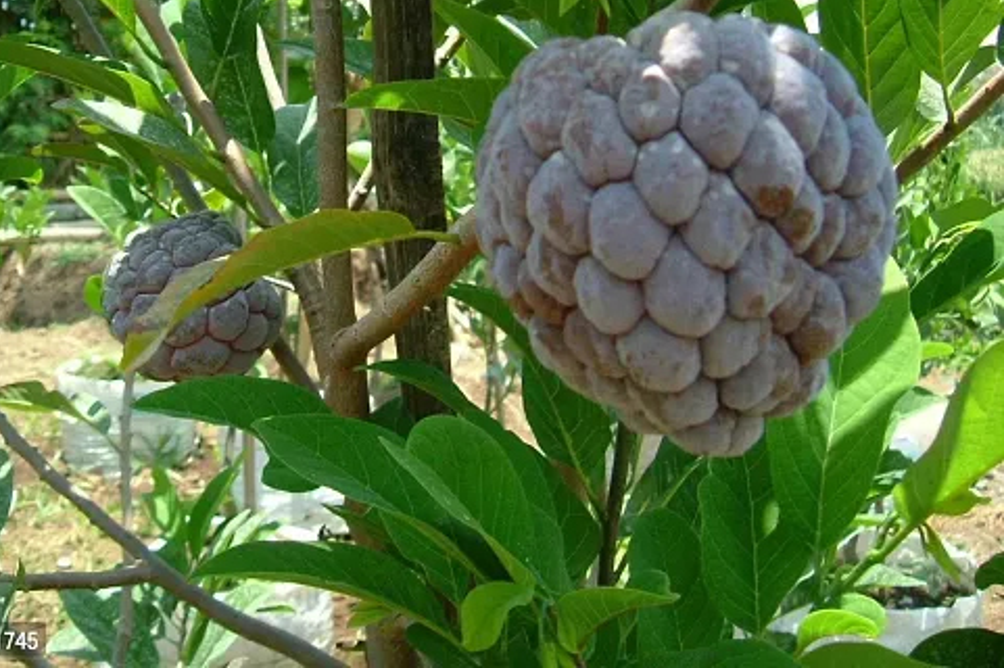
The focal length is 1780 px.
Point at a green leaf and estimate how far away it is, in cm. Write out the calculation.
Location: (846, 424)
Opposite edges: (796, 539), (906, 282)
Span in pixels = sqrt((906 - 796)**2 + (539 - 282)**2) = 280 px
True span ~ 9.6 cm
Depth = focal length * true span / span in pixels = 1780 * 9.6 / 280 = 61.0 cm
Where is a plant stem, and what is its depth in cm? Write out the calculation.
Location: (614, 504)
Opposite edges: (604, 585), (625, 426)
Span in pixels = sqrt((625 - 604)**2 + (585 - 426)**2) = 160 px
True span ~ 6.0 cm
Depth = focal length * true span / span in pixels = 1780 * 6.0 / 160 = 66.8 cm
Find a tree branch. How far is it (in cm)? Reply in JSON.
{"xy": [207, 115], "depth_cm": 70.0}
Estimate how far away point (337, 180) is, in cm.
69.0
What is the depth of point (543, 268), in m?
0.48
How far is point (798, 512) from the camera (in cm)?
61.1
